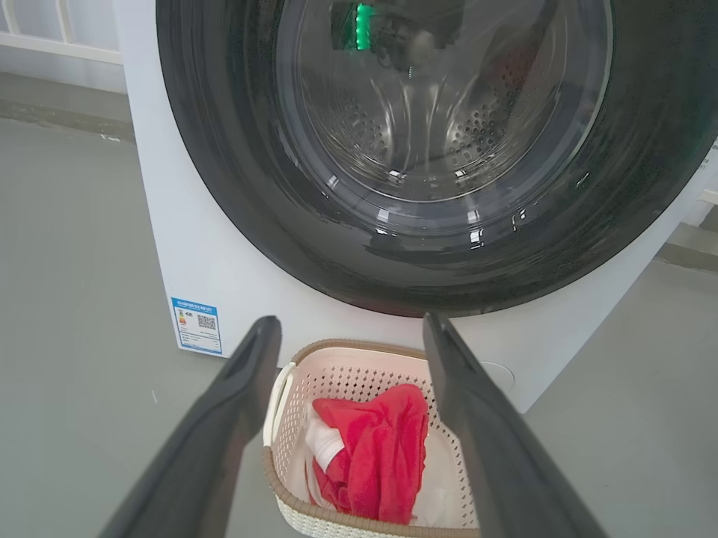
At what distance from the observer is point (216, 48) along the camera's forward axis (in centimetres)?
32.4

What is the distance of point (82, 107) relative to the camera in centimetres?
129.4

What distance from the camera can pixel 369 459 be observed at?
40.1 cm

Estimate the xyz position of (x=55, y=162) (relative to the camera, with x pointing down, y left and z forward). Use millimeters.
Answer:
(-326, 924, 1096)

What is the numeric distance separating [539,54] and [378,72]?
0.496 ft

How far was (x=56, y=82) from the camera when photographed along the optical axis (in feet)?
4.760

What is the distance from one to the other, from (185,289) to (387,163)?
343 mm

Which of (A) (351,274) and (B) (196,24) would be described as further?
(A) (351,274)

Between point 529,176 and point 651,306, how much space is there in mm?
954

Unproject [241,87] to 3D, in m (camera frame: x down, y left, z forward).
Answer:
(-0.171, 0.110, 0.347)

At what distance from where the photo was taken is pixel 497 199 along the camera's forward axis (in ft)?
1.367

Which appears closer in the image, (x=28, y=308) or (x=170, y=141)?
(x=170, y=141)

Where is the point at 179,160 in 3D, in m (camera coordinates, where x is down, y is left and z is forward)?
(-0.122, 0.201, 0.412)

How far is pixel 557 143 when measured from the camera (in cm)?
36.4

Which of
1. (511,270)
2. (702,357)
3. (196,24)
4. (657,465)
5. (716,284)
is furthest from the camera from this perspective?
(716,284)

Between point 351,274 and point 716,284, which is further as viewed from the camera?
point 716,284

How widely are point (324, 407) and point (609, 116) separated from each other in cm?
47.6

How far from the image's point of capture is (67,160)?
111.8 centimetres

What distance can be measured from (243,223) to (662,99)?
408 mm

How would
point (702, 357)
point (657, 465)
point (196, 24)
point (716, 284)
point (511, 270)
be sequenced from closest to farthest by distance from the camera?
1. point (196, 24)
2. point (511, 270)
3. point (657, 465)
4. point (702, 357)
5. point (716, 284)

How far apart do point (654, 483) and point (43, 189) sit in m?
1.543

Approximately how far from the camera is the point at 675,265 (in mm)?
1277

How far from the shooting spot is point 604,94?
0.318 metres
